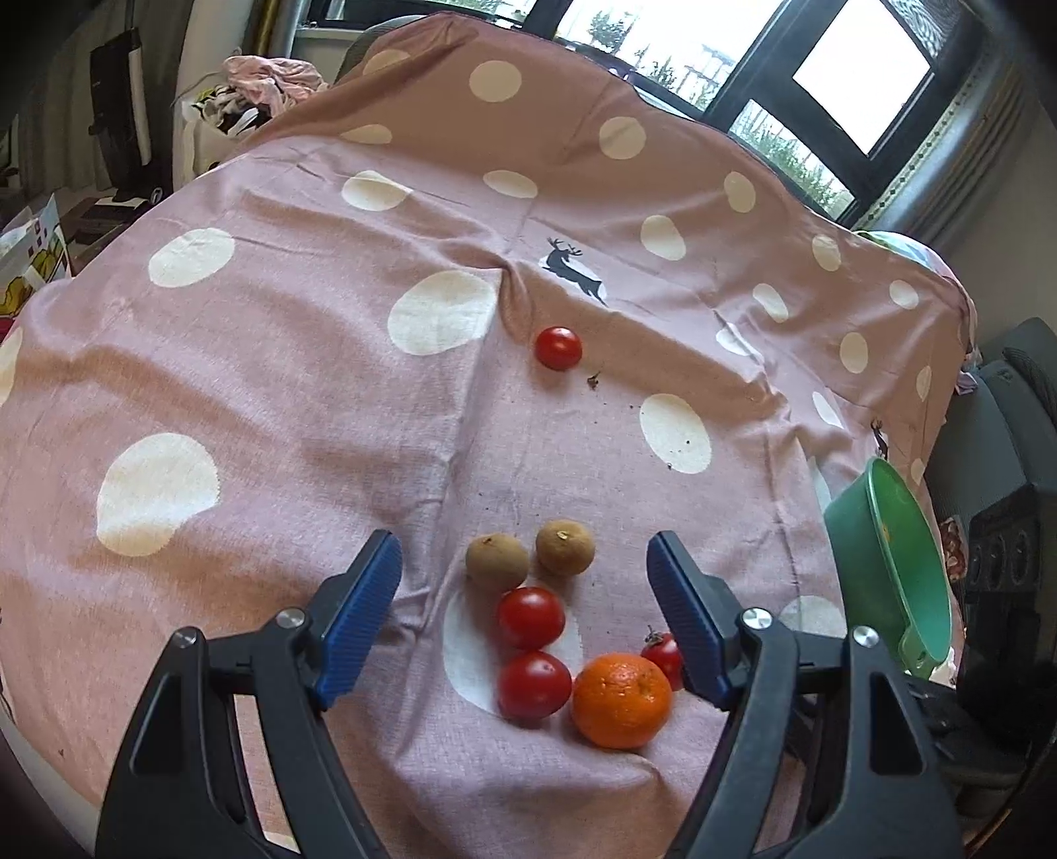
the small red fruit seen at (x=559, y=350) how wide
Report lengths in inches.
1.2 inches
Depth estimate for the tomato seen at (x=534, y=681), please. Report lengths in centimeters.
12.9 centimeters
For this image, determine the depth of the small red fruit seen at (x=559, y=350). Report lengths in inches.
10.0 inches
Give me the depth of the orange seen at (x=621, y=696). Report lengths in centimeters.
12.4 centimeters
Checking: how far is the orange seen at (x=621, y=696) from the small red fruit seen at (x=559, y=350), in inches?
7.8 inches
